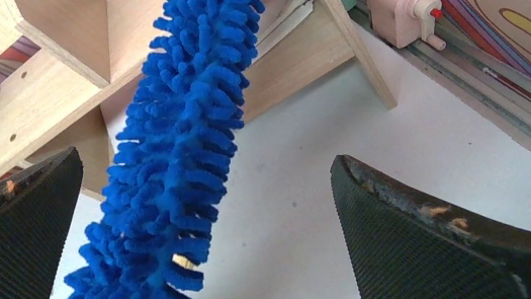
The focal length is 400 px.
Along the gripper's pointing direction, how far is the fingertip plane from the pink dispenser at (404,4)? 297 mm ahead.
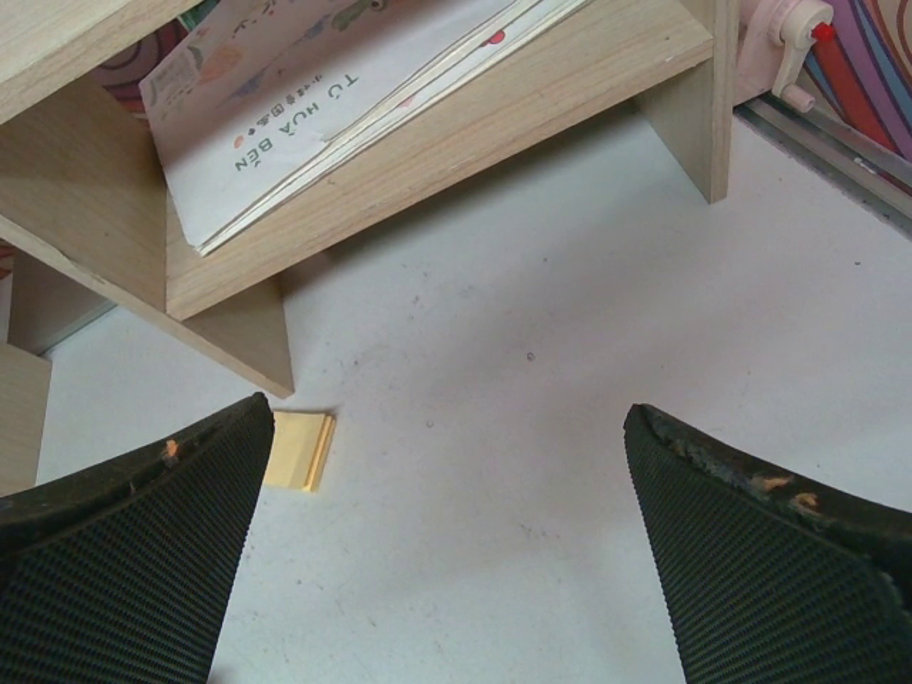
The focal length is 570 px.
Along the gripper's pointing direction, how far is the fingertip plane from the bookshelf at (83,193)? 161 mm ahead.
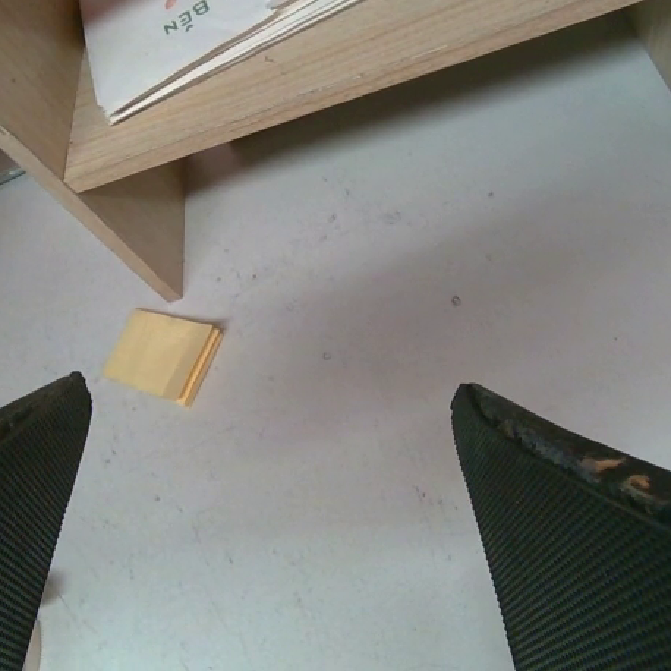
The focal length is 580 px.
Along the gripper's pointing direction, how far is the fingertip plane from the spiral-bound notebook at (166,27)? 212 mm ahead.
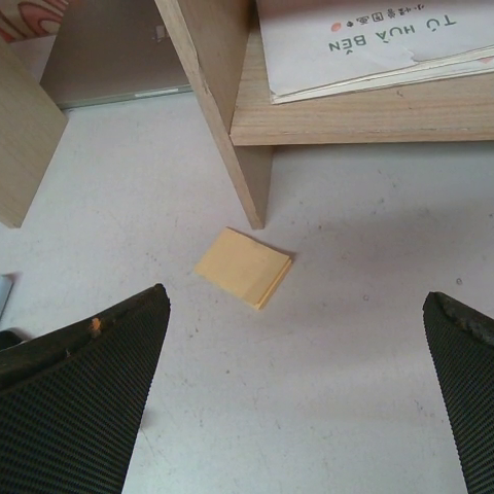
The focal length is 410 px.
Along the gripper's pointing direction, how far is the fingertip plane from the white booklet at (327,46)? 200 mm ahead.
